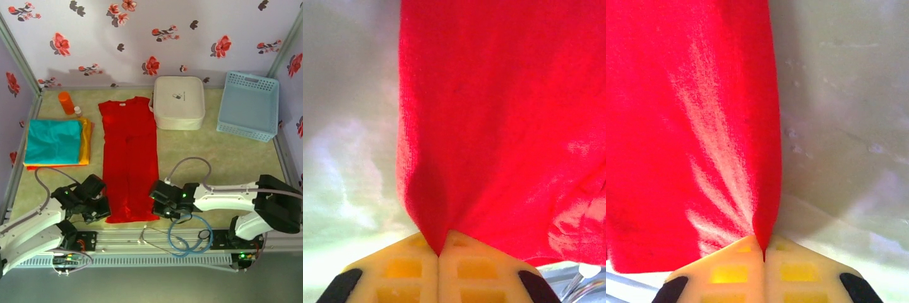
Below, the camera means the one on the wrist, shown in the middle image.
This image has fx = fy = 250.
Which one's nearer, the spot at pixel <499, 208> or the spot at pixel <363, 134>?
Answer: The spot at pixel <363, 134>.
Find the distance between the red cloth at <517, 126> and the camera.
Answer: 96 millimeters.
Check if the spot at pixel <506, 200> is closer to camera than the spot at pixel <549, 27>.
Answer: No.
Estimate the true distance between the spot at pixel <499, 208> and the red cloth at <517, 126>.
Answer: 38 millimeters.
